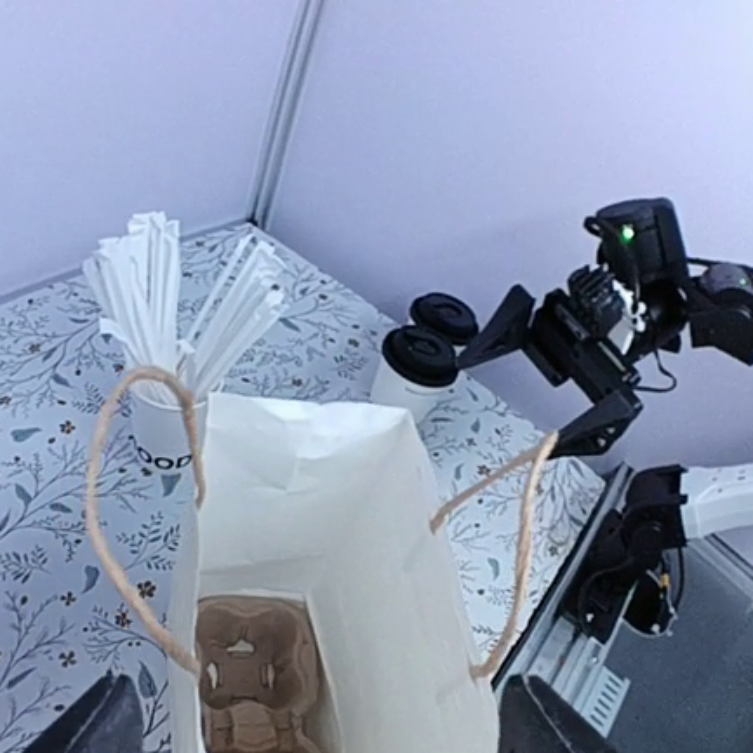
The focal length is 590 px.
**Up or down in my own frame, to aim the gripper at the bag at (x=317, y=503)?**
down

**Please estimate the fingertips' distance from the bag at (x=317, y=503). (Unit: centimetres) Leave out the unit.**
27.4

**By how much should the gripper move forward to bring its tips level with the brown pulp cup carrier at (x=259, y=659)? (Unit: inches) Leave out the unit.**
9.7

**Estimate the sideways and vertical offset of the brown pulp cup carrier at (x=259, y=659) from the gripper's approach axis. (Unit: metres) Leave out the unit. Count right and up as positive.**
[-0.047, -0.276]

